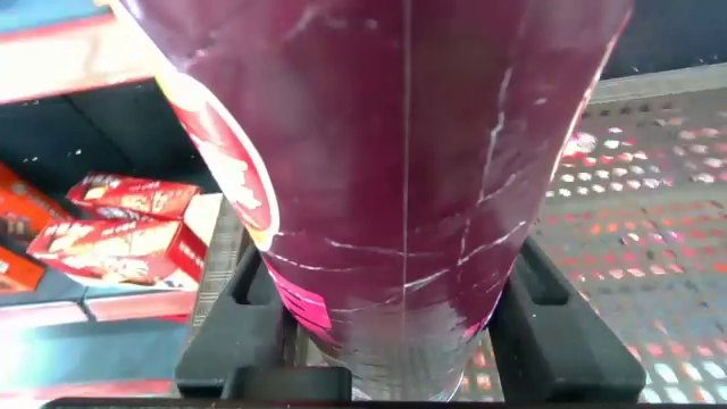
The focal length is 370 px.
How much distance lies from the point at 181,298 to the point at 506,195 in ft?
2.07

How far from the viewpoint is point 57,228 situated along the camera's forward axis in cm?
56.3

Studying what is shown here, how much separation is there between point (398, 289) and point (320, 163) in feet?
0.10

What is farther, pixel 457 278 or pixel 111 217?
pixel 111 217

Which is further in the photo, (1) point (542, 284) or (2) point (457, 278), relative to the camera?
(1) point (542, 284)

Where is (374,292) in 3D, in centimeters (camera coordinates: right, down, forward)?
(0.2, 1.6, 6.6)

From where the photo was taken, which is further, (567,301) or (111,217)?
(111,217)

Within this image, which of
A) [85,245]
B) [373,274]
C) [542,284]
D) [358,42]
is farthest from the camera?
[85,245]

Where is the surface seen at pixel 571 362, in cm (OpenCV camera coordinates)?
(3.8, 2.9, 6.7)

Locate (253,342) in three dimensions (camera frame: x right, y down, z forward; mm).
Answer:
(-21, 28, 74)

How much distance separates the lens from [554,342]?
7.0cm

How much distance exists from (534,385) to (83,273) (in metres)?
0.69

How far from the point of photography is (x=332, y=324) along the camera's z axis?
3.07 inches

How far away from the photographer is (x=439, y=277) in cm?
6.4

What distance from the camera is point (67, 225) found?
0.56 meters

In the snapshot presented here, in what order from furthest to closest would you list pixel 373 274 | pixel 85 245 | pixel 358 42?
pixel 85 245
pixel 373 274
pixel 358 42

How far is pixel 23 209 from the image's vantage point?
0.62 m

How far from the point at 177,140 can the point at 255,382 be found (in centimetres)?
69.6

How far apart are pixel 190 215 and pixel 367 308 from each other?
52.0cm

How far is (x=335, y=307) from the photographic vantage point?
0.07 metres

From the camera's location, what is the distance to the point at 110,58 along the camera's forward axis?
246mm

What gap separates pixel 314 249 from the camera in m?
0.06
